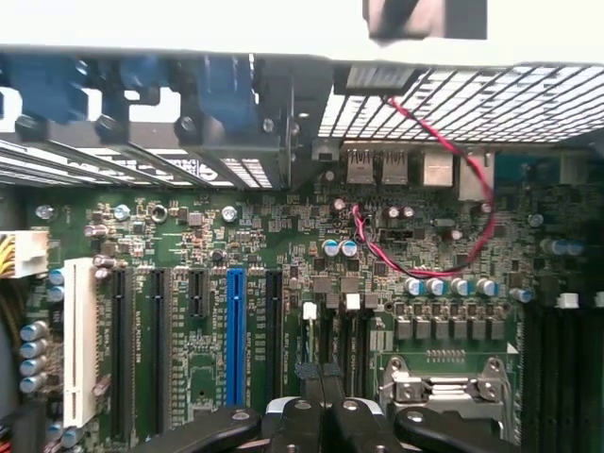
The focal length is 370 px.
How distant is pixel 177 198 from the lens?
0.669 ft

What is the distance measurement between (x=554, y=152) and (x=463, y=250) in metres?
0.066

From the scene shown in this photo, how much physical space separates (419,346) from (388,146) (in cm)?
11.2

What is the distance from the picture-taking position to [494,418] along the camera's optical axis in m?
0.202

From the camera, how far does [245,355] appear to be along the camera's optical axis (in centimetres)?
20.5

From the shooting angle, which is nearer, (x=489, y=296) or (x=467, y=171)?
(x=467, y=171)

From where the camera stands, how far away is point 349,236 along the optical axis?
0.206 m

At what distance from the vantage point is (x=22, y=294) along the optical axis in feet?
0.649

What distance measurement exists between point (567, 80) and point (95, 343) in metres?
0.233

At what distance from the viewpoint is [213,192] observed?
204 mm

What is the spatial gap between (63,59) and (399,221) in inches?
6.58

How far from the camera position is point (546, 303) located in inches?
7.46

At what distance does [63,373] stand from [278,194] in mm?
154

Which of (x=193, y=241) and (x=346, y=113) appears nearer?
(x=346, y=113)

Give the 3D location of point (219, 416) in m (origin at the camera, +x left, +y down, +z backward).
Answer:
(0.019, 0.043, -0.085)

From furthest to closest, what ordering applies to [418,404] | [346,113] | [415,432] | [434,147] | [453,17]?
[418,404]
[434,147]
[346,113]
[415,432]
[453,17]

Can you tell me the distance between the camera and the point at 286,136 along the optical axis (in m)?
0.096

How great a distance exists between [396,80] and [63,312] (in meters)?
0.206

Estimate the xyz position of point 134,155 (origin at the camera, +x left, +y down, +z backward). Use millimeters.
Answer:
(50, -23, -110)

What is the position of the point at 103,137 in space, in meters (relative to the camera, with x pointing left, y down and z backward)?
(0.051, -0.024, -0.095)

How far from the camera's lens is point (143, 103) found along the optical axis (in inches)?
3.73

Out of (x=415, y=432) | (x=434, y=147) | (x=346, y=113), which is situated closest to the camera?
(x=415, y=432)

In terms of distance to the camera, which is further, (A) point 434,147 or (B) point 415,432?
(A) point 434,147
